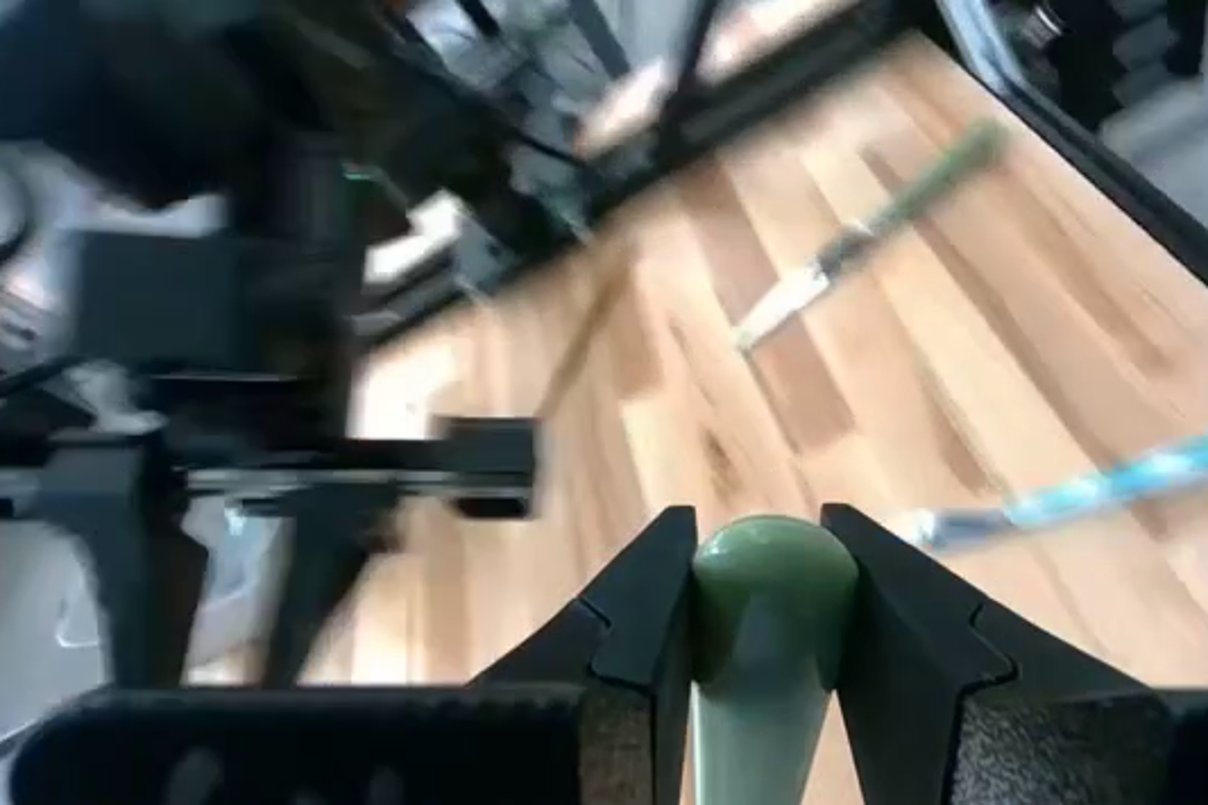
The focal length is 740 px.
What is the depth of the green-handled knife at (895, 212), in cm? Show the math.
Real size ≈ 21.3 cm
Edges: (738, 339), (1000, 129)
Apparent size = sqrt((1000 - 738)^2 + (339 - 129)^2) = 336 px
Distance = focal length * real size / apparent size = 740 * 21.3 / 336 = 46.9 cm
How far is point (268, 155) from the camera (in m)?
0.24
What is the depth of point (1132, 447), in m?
0.33
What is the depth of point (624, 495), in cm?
44.9
